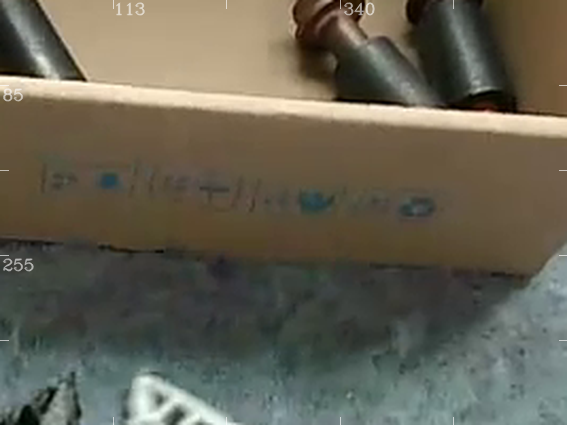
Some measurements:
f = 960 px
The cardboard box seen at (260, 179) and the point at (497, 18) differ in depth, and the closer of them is the cardboard box seen at (260, 179).
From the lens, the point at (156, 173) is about 19.6 centimetres away.
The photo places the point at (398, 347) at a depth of 21.9 centimetres.
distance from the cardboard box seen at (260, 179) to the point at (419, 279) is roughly 5.3 centimetres
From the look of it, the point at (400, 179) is 20.4 centimetres from the camera.
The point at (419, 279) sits 23.2 centimetres from the camera.
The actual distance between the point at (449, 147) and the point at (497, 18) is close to 8.6 centimetres.
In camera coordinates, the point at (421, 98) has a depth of 24.2 centimetres.
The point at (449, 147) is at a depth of 19.7 centimetres.
